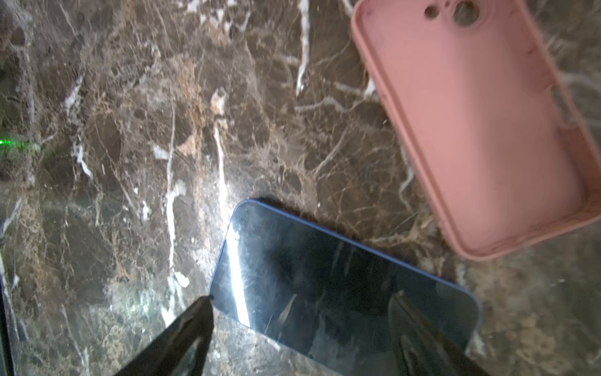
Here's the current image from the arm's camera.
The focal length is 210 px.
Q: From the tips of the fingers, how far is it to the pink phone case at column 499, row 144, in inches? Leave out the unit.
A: 5.2
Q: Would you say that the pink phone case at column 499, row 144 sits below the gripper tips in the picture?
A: no
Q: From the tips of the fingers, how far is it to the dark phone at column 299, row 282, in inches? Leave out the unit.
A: 1.3
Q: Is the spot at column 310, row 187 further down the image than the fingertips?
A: no
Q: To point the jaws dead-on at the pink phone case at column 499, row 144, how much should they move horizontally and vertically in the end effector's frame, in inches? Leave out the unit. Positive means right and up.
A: (4.3, 2.2)
